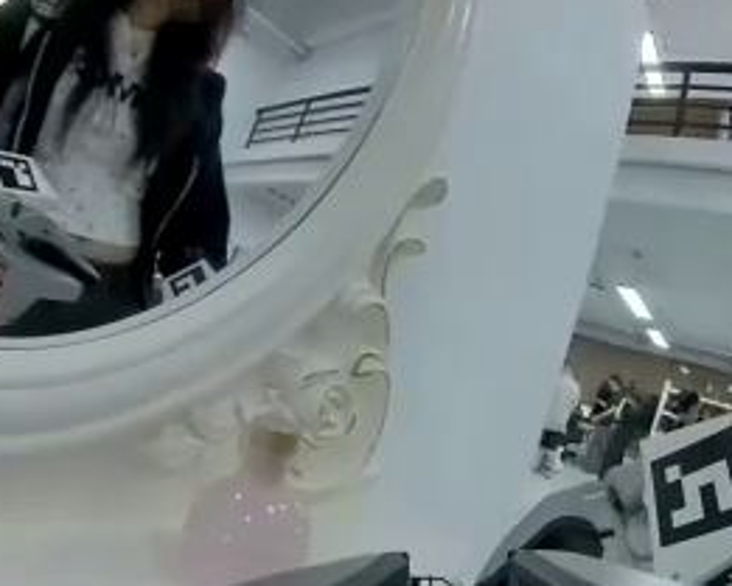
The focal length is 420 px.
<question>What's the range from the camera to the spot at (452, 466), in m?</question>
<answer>0.529 metres</answer>
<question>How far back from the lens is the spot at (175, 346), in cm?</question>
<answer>25.2 centimetres</answer>
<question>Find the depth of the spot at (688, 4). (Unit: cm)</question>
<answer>340.5 centimetres</answer>
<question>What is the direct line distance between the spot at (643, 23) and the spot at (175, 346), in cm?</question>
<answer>126.5 centimetres</answer>
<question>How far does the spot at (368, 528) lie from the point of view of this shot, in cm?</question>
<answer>34.8 centimetres</answer>
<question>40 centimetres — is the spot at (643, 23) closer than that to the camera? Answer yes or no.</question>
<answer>no</answer>
